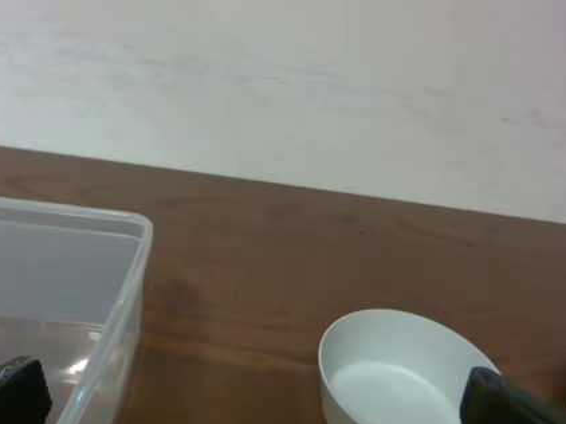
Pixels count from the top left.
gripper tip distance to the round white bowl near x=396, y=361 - 26.8cm
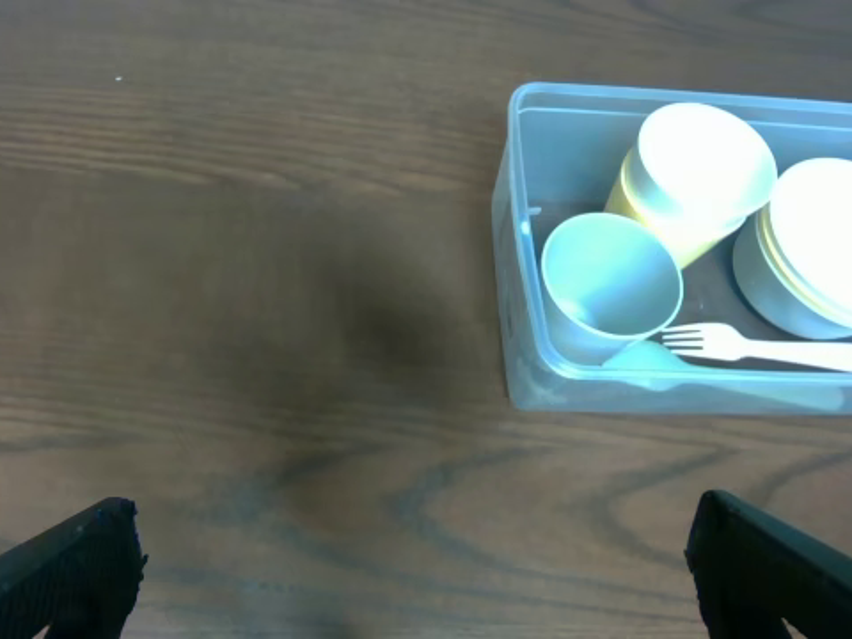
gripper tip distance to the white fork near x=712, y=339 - 34.6cm
